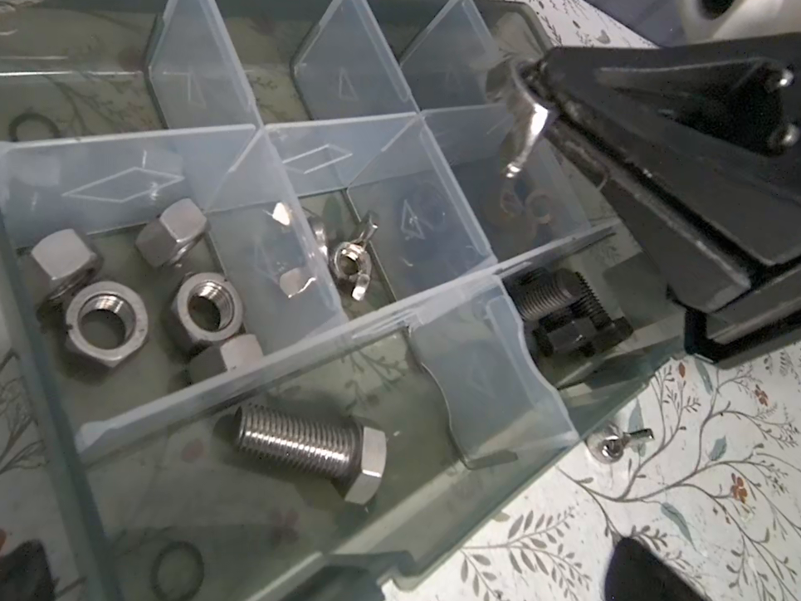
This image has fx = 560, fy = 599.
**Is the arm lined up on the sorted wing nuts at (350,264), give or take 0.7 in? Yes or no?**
No

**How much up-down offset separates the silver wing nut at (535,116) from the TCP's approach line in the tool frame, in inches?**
Up by 1.9 in

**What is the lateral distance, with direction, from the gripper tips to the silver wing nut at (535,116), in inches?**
Right by 2.3 in

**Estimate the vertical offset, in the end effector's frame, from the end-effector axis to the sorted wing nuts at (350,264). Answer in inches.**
Down by 1.0 in

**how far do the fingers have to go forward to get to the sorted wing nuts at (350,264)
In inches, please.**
About 6.0 in

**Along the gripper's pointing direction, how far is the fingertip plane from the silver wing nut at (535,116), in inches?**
About 3.7 in

